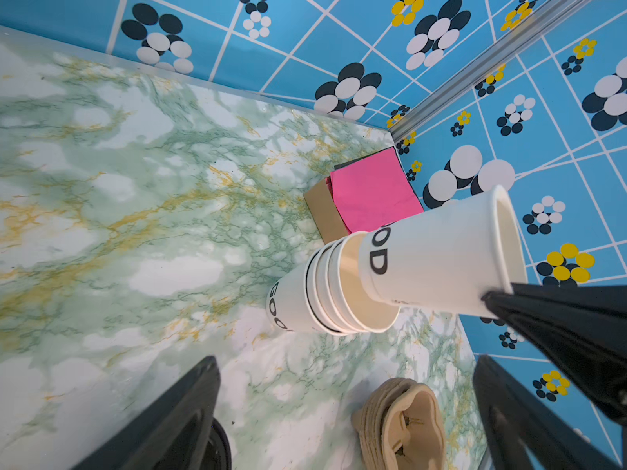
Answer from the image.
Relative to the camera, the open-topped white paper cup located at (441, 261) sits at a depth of 158 millimeters.
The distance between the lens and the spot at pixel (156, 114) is 340 millimeters.
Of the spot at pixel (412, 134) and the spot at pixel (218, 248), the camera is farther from the spot at pixel (412, 134).
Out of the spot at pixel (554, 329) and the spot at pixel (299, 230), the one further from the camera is the spot at pixel (299, 230).
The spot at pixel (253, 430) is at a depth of 303 millimeters.
